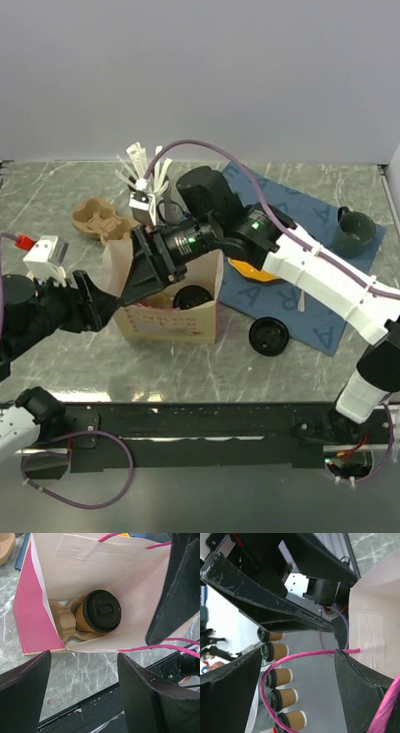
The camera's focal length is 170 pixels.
Pixel (92,723) — depth? I need it in metres.
0.410
The takeout coffee at pixel (102,612) — depth? I need it in metres.
0.344
The pulp carrier at pixel (62,622) — depth? I need it in metres.
0.380
